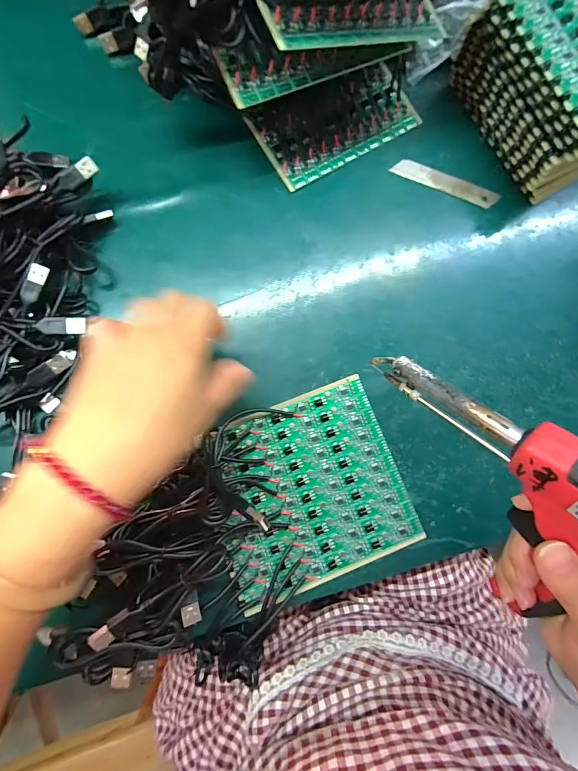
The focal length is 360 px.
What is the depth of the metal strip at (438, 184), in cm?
33.3
